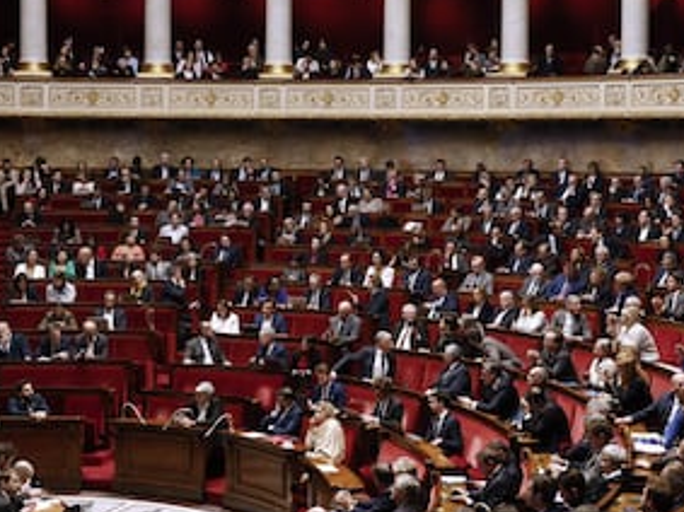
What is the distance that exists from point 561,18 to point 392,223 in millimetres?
10210

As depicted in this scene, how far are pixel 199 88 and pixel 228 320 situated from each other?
1095cm

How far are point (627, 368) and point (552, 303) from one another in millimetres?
4676

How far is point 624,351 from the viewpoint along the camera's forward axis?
11328 millimetres

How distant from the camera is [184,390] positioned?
55.1 ft

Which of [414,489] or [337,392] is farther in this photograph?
[337,392]

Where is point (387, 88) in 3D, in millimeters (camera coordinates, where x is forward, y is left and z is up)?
(26815, -998, 3581)

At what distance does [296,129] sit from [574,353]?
50.7ft

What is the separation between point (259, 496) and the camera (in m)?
14.2

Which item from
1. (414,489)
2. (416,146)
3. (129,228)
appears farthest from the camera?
(416,146)

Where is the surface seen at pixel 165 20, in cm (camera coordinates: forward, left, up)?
(2870, 389, 528)

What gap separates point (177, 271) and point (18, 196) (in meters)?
6.01

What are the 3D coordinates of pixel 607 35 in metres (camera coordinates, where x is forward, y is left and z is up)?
(29.13, -6.27, 5.23)

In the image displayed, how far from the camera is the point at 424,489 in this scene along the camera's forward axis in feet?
31.5

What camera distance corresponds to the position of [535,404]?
11810 mm

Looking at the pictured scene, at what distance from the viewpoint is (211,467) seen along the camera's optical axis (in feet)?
50.0

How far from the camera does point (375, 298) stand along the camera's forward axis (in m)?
17.3

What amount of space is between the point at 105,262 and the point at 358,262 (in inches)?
163

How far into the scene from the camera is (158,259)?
20894mm

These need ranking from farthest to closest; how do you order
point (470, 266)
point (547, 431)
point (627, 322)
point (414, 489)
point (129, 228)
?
point (129, 228), point (470, 266), point (627, 322), point (547, 431), point (414, 489)

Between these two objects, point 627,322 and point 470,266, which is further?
point 470,266

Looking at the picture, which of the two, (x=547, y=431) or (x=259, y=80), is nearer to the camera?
(x=547, y=431)

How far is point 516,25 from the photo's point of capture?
85.4 ft
